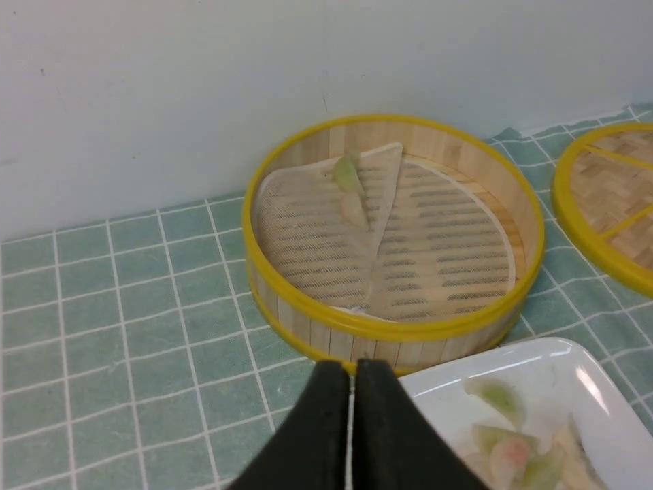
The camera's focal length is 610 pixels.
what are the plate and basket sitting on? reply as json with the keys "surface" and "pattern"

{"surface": "tablecloth", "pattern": "checked"}

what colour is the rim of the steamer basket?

yellow

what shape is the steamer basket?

round

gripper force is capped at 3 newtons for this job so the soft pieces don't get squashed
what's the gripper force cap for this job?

3 newtons

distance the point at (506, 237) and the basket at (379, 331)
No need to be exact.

The direct distance between the point at (506, 237) and the basket at (379, 331) works out to 184 millimeters.

